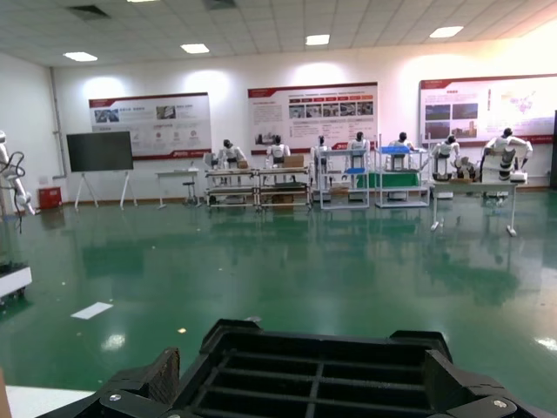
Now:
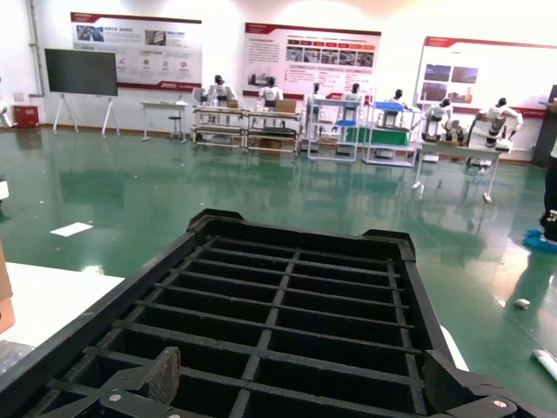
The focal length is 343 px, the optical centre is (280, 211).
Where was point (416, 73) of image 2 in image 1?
[417, 115]
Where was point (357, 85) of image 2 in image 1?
[361, 133]
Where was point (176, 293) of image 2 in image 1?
out of view
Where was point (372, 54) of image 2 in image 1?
[371, 103]
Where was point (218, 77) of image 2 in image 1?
[226, 141]
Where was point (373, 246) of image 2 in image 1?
[404, 349]
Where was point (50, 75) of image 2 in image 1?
[72, 157]
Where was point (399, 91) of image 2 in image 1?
[402, 133]
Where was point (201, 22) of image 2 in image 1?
[207, 93]
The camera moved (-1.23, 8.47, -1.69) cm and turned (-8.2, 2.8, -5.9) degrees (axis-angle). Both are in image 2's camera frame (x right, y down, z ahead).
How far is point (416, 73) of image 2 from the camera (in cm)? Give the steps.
Match in image 1: (417, 115)
Lens distortion: small
Corrected for the turn = (417, 115) rotated by (8.2, -2.8, 5.9) degrees = (416, 77)
Parallax in y = 77 - 73 = 4 px, too small to triangulate
Depth ≈ 638.8 cm
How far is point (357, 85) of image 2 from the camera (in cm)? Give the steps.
Match in image 1: (361, 133)
Lens distortion: small
Corrected for the turn = (361, 133) rotated by (8.2, -2.8, 5.9) degrees = (357, 89)
Parallax in y = 89 - 85 = 4 px, too small to triangulate
Depth ≈ 641.1 cm
